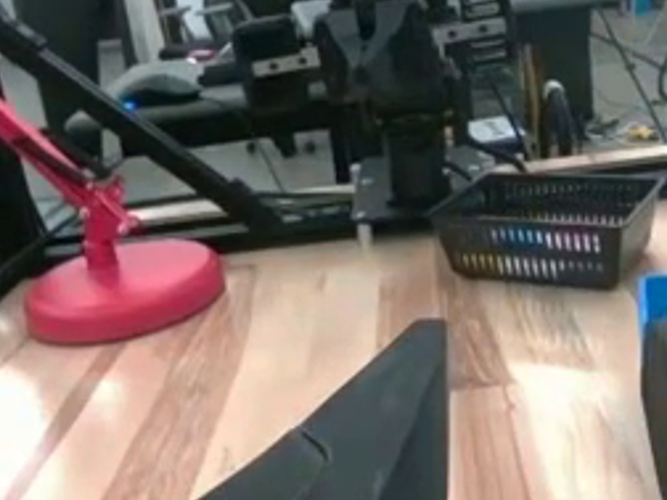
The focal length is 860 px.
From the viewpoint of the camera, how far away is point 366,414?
3.11 inches

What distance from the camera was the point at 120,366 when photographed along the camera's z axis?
23.63 inches

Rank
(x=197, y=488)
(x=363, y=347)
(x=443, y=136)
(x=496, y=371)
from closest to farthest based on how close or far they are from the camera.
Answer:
(x=197, y=488)
(x=496, y=371)
(x=363, y=347)
(x=443, y=136)

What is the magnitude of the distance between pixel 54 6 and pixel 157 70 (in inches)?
97.76

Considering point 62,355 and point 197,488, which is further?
point 62,355

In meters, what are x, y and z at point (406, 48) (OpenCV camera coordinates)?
(0.048, -0.129, 0.548)

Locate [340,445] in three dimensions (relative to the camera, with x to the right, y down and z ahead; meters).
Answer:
(0.001, 0.016, 0.073)

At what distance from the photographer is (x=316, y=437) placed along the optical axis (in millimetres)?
76

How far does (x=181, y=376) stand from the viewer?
56.8 centimetres

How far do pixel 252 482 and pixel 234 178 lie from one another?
0.712 meters

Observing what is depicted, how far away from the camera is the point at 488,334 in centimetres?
54.7

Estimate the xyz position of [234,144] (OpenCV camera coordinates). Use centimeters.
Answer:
(-12.8, -14.4, 118.7)

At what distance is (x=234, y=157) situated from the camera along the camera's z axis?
115.3 centimetres

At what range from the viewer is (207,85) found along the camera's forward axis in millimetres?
1255

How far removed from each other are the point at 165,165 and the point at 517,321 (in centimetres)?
34.6

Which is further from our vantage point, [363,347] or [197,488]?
[363,347]

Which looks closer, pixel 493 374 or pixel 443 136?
pixel 493 374

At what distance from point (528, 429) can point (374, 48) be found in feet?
0.799

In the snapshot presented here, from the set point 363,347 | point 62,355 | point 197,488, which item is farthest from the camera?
point 62,355

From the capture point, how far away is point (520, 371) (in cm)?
49.7

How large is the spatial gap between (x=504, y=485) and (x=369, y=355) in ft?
0.547

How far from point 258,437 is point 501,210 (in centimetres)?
34.8

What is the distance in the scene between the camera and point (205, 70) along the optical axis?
1.297 metres
